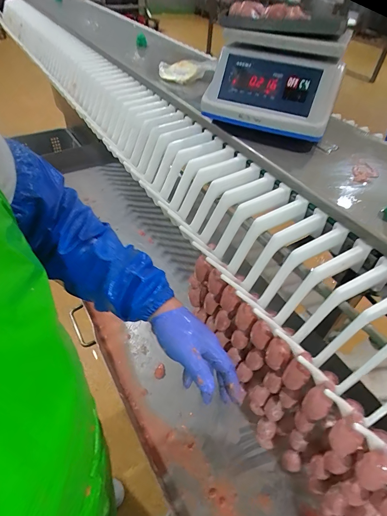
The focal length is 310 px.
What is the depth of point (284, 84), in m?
0.504
